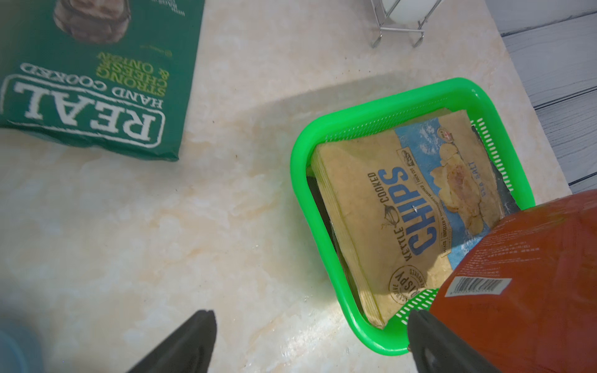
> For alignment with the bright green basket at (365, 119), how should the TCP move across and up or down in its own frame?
Move 8 cm to the right and 5 cm up.
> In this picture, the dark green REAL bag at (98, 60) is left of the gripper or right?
Hmm, left.
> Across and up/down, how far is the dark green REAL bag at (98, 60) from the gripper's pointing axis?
The alignment correction needed for the dark green REAL bag at (98, 60) in the gripper frame is 25 cm to the left and 11 cm up.
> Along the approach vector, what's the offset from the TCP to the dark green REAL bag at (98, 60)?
Still 23 cm.
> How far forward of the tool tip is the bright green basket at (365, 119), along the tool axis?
Roughly 21 cm ahead of the tips.
